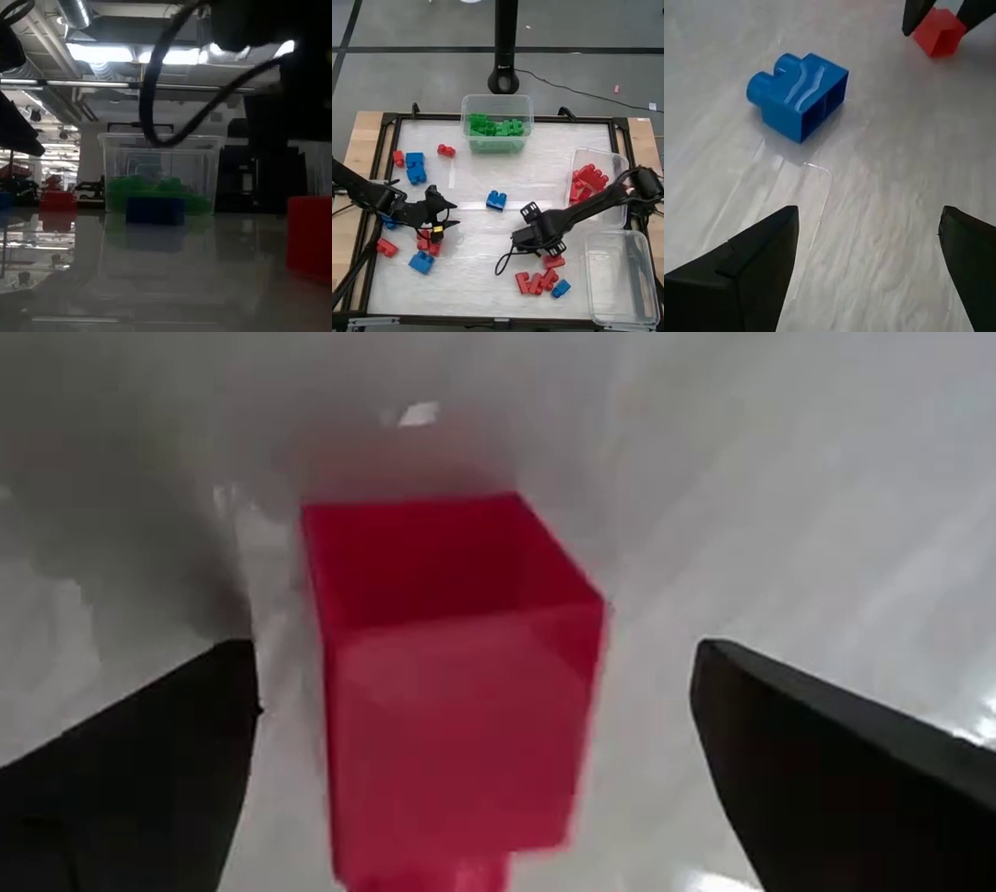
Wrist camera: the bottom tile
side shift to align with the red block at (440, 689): Left: 0.6cm
